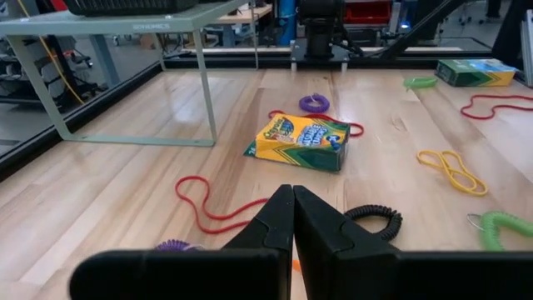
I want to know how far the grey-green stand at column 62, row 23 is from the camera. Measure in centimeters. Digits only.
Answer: 28.5
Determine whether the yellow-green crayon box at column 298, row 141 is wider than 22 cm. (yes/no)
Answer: no
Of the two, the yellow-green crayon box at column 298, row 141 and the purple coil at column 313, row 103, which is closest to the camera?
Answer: yellow-green crayon box
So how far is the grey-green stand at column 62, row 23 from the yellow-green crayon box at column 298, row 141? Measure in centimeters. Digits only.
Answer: 28.4
